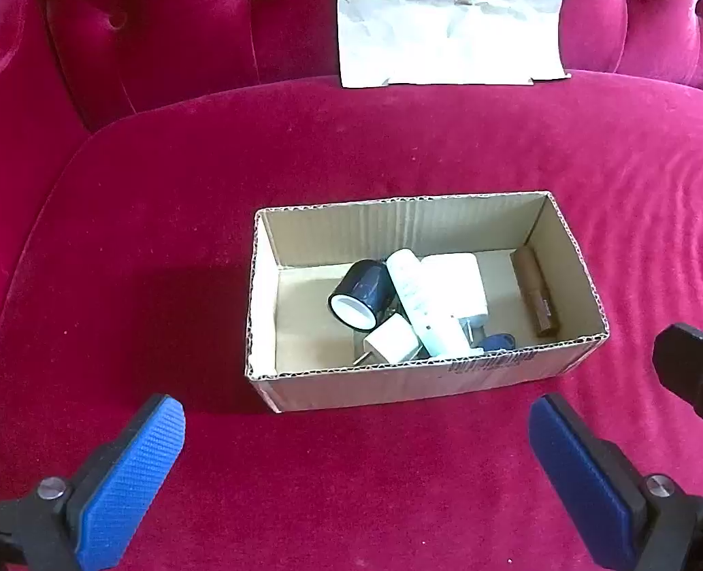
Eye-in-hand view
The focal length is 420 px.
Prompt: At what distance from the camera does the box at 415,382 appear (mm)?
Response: approximately 239 mm

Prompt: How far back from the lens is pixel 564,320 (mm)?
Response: approximately 272 mm

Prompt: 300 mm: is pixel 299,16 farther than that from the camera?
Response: yes

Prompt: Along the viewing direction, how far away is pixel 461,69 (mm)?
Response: approximately 462 mm

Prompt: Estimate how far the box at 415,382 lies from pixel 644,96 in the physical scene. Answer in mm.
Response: approximately 548 mm

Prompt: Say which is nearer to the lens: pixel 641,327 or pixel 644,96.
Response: pixel 641,327

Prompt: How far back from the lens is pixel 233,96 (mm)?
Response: approximately 475 mm

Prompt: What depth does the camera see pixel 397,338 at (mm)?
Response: approximately 270 mm

